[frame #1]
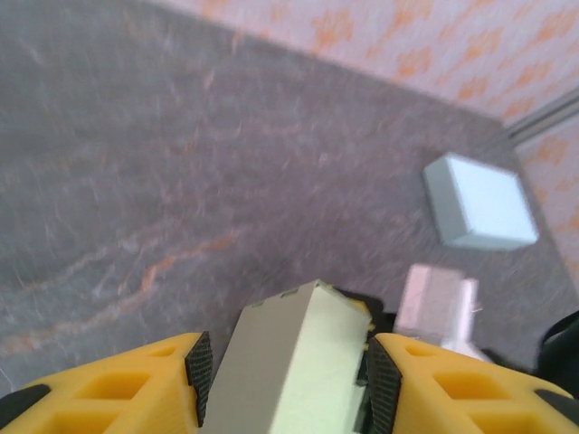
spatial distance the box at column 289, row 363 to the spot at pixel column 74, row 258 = 15.7 centimeters.
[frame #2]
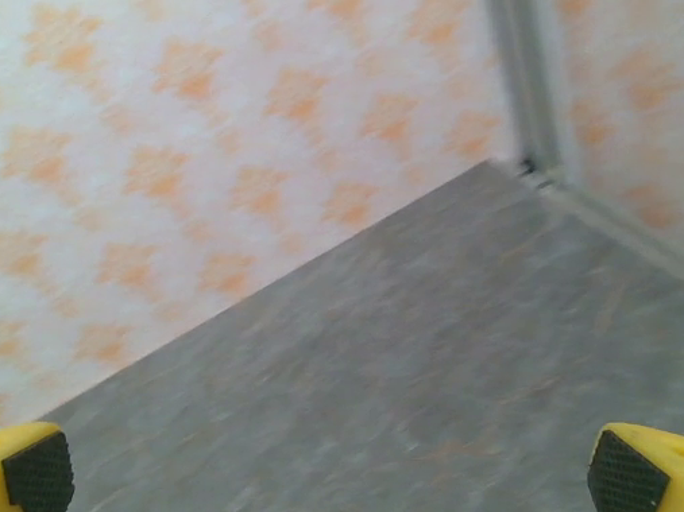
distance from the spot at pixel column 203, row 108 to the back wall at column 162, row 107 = 3.3 centimeters.
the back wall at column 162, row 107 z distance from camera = 43.3 centimeters.
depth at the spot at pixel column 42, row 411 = 53.8 centimeters.
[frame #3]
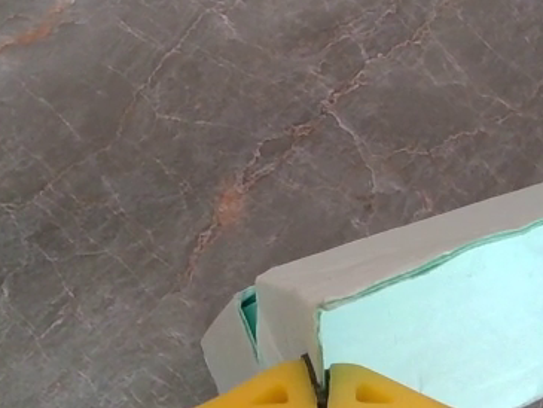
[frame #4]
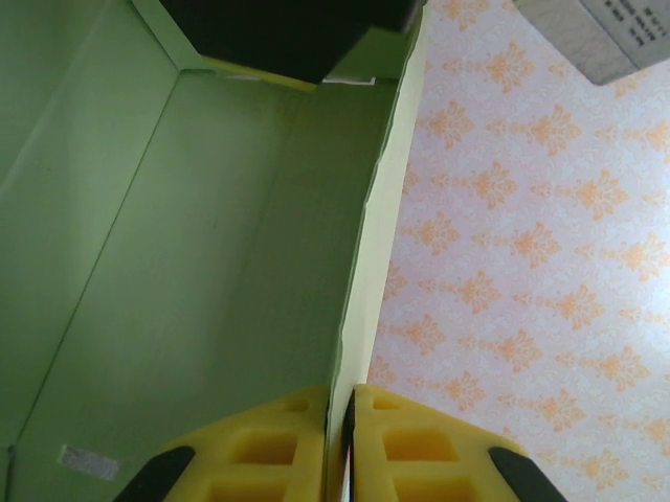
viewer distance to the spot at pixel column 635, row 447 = 52.0 centimeters.
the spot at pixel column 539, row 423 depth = 55.0 centimeters.
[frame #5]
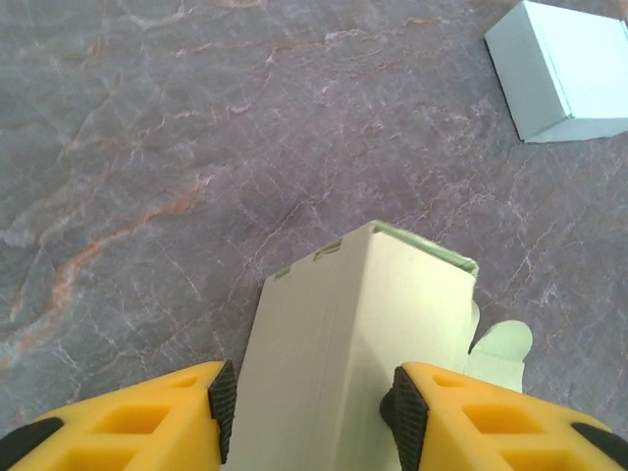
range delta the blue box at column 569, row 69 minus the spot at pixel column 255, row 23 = 6.7 centimeters.
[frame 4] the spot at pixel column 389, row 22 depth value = 7.0 centimeters.
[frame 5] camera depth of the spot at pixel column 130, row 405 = 7.0 centimeters.
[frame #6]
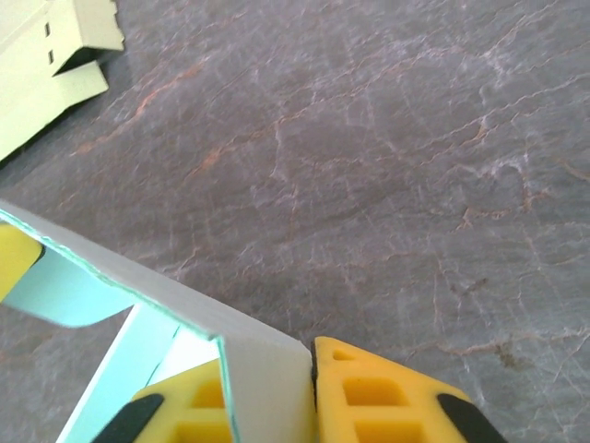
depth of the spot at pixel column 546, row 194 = 18.7 centimeters.
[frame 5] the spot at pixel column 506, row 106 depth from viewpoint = 32.8 centimeters.
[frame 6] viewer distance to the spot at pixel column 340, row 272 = 22.1 centimeters.
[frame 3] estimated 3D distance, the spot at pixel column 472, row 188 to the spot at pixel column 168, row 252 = 13.4 centimeters.
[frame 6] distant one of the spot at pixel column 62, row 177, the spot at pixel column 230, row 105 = The spot at pixel column 62, row 177.
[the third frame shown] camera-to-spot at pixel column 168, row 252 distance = 21.6 centimeters.
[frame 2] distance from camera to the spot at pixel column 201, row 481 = 39.8 centimeters.
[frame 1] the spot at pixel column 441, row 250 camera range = 42.6 centimeters.
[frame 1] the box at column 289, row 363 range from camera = 17.0 centimeters.
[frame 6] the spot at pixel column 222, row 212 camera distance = 27.0 centimeters.
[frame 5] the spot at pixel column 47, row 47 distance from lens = 18.2 centimeters.
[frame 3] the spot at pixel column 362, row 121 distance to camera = 25.1 centimeters.
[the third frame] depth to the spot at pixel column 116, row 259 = 21.1 centimeters.
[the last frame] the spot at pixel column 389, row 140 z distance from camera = 23.1 centimeters.
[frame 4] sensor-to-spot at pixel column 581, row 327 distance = 51.9 centimeters.
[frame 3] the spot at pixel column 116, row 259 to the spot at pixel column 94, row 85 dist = 6.8 centimeters.
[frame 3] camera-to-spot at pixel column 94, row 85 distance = 22.8 centimeters.
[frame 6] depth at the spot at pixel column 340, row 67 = 26.2 centimeters.
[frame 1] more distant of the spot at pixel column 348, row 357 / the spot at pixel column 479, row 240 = The spot at pixel column 479, row 240.
